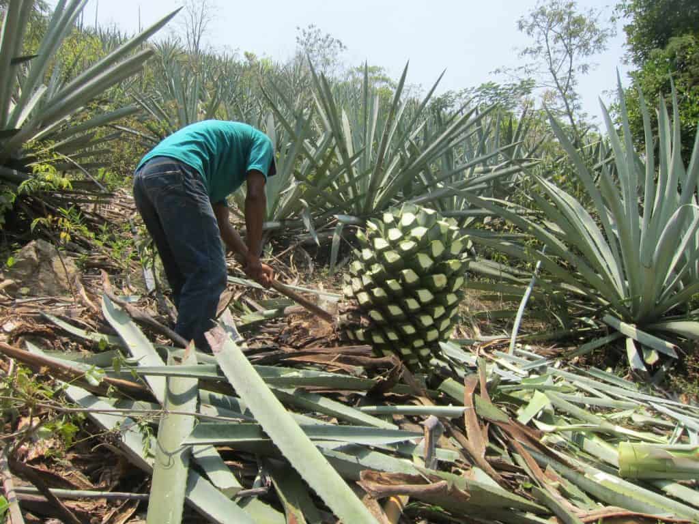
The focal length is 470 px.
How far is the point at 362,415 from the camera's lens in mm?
1537

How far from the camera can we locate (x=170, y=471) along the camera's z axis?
3.87ft

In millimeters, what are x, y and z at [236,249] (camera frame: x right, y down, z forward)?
(-645, -72, 2695)

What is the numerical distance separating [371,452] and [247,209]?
1582 millimetres

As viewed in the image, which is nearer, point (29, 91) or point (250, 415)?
point (250, 415)

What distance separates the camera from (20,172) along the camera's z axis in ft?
9.72

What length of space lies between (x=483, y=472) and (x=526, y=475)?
198 mm

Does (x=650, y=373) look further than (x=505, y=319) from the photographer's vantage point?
No

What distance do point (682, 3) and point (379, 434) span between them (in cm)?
1193

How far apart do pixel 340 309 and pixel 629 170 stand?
2128 mm

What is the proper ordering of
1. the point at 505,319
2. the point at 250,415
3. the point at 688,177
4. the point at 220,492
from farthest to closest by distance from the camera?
1. the point at 505,319
2. the point at 688,177
3. the point at 250,415
4. the point at 220,492

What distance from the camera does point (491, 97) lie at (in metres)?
13.0

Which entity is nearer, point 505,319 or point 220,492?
point 220,492

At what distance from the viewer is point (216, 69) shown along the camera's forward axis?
1259 cm

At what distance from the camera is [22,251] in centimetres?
257

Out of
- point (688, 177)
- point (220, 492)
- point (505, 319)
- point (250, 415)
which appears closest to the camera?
point (220, 492)

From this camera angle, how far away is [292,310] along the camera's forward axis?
245 centimetres

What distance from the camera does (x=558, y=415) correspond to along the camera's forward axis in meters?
2.04

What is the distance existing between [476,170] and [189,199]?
3.05 meters

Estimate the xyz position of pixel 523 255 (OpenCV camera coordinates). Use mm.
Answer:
(1154, -43, 3135)

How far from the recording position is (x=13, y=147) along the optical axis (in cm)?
293

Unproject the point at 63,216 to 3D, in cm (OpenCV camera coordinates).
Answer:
(-193, -31, 317)

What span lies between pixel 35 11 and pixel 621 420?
1467cm
